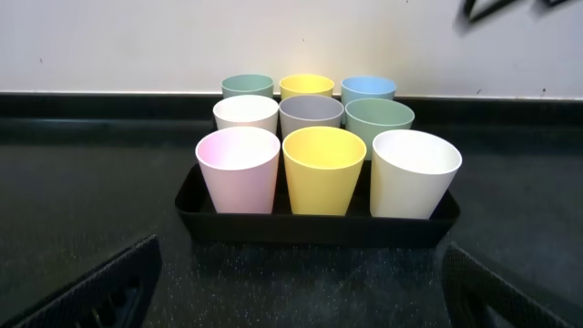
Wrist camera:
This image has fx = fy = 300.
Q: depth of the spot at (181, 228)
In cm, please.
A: 31.0 cm
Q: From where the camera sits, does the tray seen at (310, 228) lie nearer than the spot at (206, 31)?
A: Yep
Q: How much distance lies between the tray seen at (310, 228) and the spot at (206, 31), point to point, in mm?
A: 385 mm
